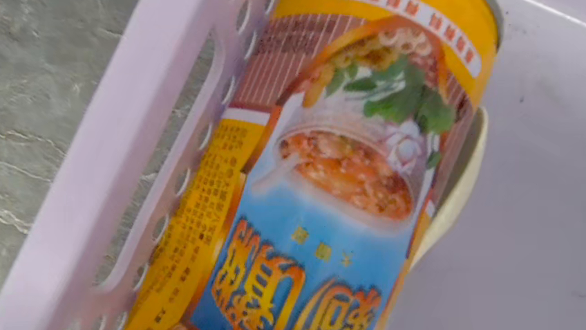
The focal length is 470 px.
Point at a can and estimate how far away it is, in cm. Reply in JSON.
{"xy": [331, 182], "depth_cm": 11.1}
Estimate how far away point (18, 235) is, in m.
0.181
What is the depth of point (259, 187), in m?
0.113
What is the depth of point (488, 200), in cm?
16.8
